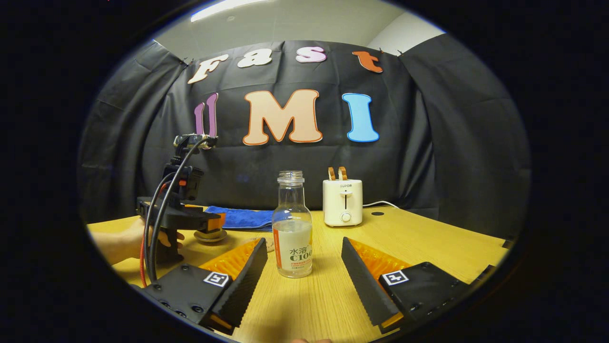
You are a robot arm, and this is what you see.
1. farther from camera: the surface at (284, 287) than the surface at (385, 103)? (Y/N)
N
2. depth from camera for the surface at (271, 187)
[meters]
0.684
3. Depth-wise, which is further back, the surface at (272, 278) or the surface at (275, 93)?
surface at (275, 93)
